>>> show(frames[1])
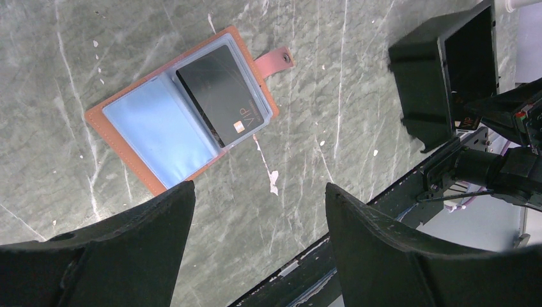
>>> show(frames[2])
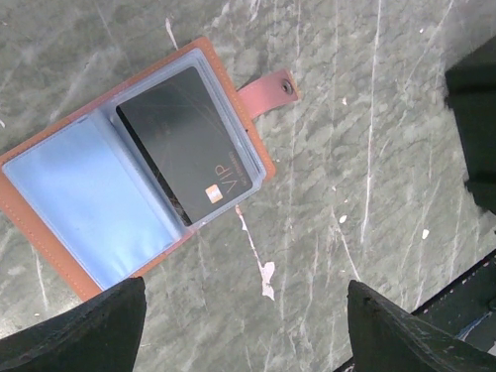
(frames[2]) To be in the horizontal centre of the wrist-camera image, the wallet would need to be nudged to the right.
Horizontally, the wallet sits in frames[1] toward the left.
